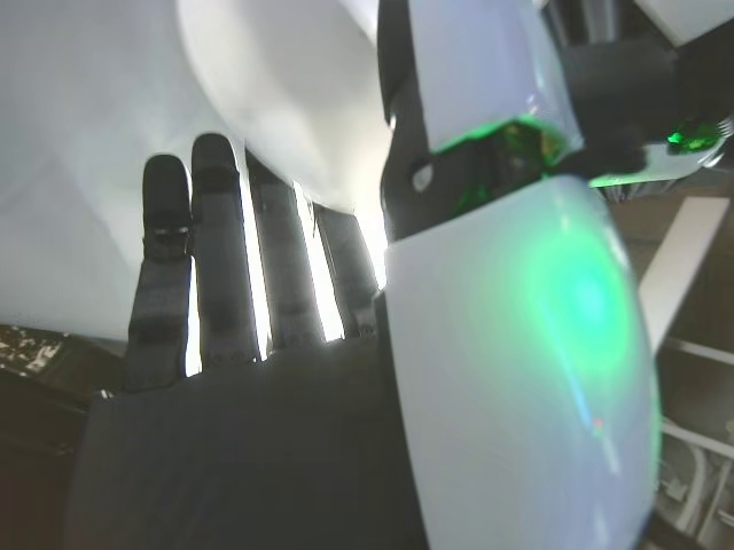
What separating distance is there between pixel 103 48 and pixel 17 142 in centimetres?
12.7

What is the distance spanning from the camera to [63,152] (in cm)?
34.5

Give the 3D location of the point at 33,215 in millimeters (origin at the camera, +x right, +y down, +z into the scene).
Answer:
(-327, -68, 338)

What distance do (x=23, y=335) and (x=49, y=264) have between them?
0.075 m

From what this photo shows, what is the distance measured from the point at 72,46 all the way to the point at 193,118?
0.418ft

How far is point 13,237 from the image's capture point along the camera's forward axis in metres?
0.331

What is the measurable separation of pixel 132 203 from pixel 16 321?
0.531ft

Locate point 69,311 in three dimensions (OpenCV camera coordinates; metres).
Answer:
(-0.317, 0.026, 0.371)

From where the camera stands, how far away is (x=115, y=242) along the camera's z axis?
1.280ft

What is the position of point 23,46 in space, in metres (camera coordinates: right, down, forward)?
(-0.313, -0.217, 0.308)

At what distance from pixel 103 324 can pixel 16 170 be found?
0.171m

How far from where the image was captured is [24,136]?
32.2cm

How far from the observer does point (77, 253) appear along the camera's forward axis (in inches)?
14.44

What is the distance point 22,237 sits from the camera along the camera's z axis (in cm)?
33.5

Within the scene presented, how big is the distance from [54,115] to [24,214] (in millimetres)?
100

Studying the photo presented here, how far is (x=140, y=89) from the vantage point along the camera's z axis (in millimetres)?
386

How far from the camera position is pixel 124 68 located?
37.1cm

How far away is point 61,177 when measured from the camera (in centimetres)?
34.7
